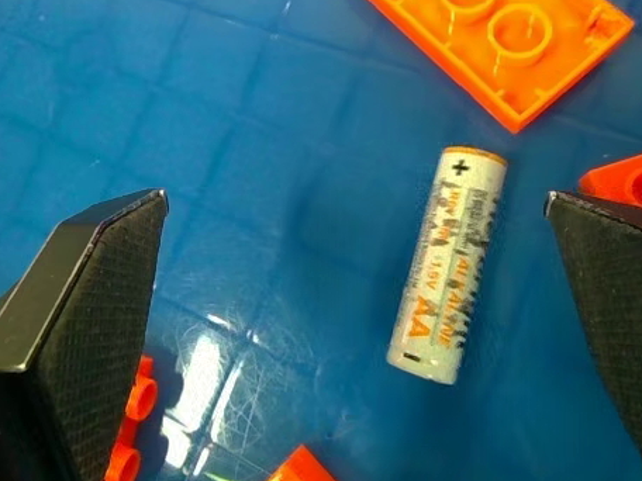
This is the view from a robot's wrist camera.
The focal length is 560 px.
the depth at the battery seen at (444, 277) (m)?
It's about 0.111 m away.
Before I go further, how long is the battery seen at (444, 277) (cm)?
Around 4.7 cm long.
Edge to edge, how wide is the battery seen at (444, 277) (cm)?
1.3 cm or so.
